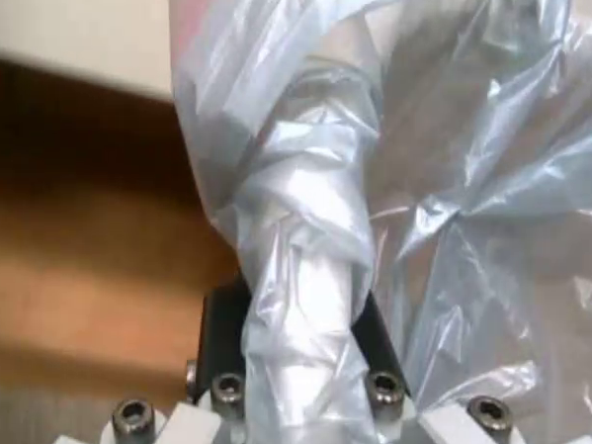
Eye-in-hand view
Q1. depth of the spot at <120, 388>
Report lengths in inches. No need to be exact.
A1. The spot at <120, 388> sits about 18 in away.

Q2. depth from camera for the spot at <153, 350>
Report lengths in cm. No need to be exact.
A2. 45 cm.

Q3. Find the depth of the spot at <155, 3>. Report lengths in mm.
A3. Its depth is about 273 mm.

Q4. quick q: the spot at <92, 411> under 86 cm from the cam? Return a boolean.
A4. true

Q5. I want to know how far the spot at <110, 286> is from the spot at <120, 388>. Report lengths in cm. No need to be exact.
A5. Just about 8 cm.

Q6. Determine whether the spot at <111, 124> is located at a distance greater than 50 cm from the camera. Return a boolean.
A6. true

